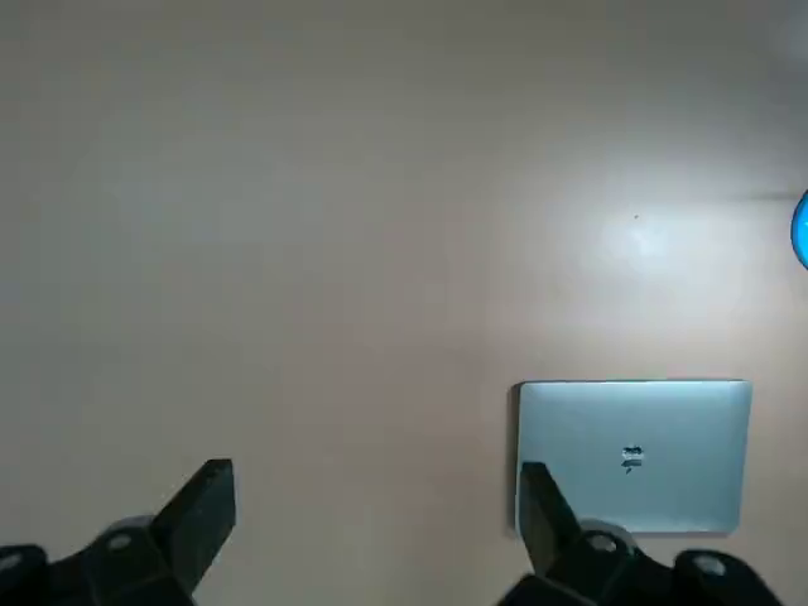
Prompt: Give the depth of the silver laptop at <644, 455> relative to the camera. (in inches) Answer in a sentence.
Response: The silver laptop at <644, 455> appears at a camera distance of 25.1 inches.

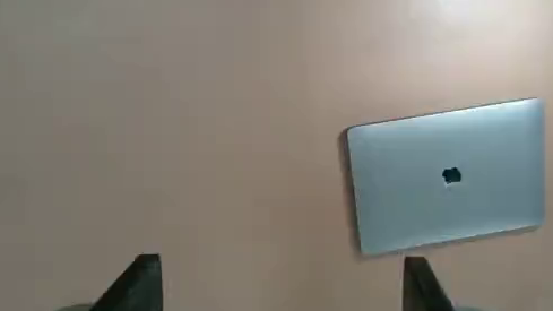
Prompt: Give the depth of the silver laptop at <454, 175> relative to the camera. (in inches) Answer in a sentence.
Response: The silver laptop at <454, 175> appears at a camera distance of 26.3 inches.

